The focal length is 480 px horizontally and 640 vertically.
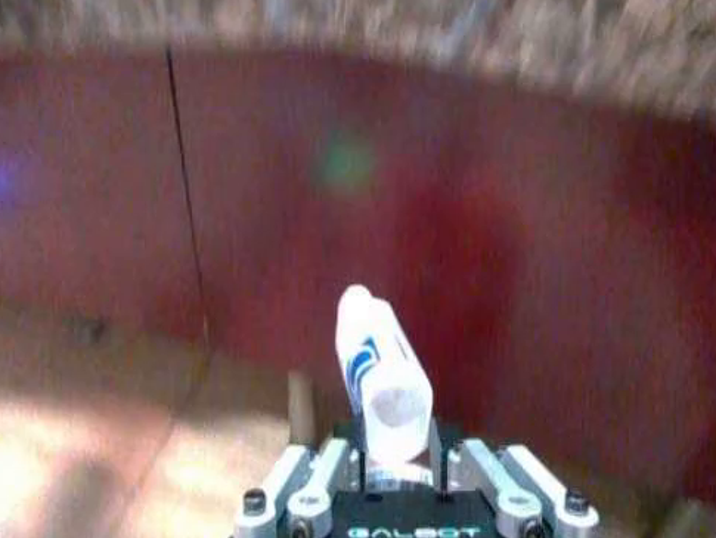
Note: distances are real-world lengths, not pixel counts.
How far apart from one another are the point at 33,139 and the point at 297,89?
386mm

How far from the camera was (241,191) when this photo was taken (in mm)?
598

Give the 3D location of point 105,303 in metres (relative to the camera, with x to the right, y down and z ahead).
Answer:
(-0.390, 0.041, 0.752)

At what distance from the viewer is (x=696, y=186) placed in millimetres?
446

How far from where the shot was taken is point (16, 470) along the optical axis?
0.803 meters

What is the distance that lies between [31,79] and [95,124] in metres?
0.080

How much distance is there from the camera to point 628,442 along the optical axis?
596 mm

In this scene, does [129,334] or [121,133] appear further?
[129,334]

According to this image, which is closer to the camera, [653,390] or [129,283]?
[653,390]

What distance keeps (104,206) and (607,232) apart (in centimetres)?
63.2

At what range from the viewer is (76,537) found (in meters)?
0.739

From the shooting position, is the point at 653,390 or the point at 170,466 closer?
the point at 653,390

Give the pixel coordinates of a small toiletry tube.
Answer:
(383, 371)

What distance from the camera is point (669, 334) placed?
0.519m

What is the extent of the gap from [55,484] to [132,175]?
1.439 feet

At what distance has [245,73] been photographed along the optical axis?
52.4cm

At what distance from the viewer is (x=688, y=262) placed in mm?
480

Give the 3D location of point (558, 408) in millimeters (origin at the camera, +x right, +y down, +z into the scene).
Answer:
(256, 134, 603)
